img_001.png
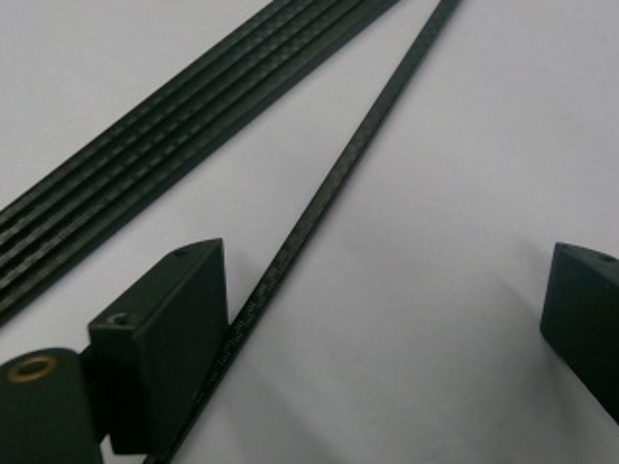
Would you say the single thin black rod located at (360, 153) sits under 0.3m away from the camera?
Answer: Yes.
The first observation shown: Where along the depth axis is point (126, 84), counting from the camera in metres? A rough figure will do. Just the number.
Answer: 0.14
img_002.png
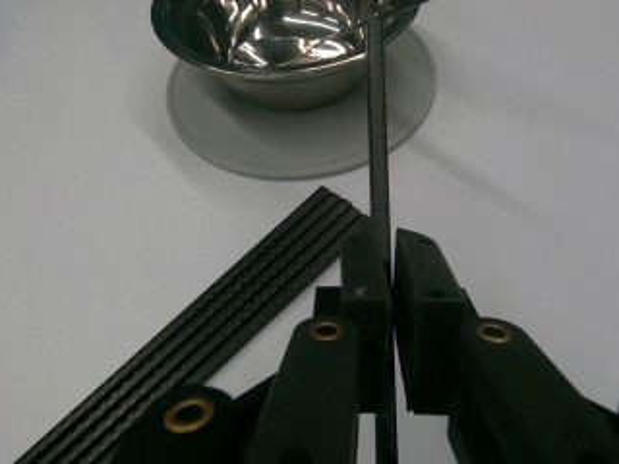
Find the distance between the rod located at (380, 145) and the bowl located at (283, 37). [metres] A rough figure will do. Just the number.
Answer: 0.18
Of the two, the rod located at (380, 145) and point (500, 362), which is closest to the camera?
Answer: point (500, 362)
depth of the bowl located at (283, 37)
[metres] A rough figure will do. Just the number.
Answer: 0.26
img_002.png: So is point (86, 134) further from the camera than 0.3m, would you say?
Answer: No.
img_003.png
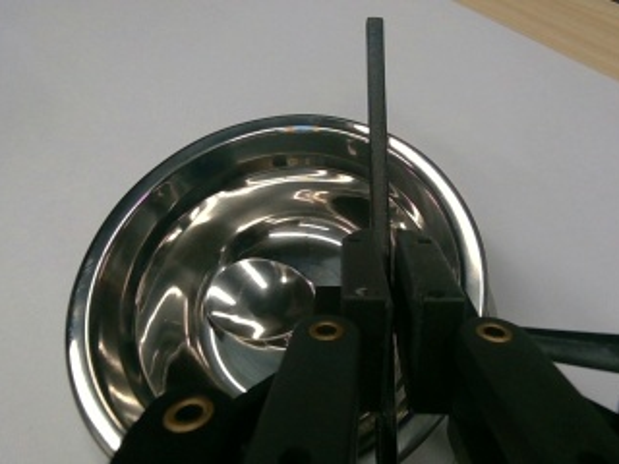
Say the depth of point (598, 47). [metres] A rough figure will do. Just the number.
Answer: 0.27
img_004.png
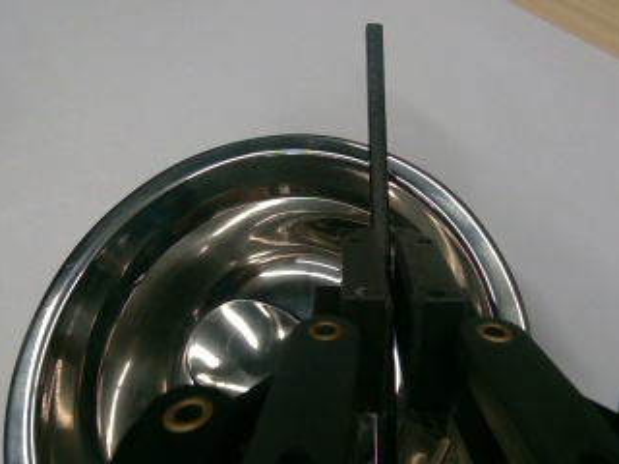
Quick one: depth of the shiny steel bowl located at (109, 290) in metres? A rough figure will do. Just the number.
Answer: 0.14
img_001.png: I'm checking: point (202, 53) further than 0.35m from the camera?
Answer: No.
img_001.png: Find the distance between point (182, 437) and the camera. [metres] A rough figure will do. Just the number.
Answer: 0.10
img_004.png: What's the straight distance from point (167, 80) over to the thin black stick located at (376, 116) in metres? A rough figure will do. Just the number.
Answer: 0.16
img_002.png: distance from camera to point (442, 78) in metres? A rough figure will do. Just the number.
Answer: 0.25
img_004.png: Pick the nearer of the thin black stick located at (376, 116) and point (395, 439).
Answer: point (395, 439)
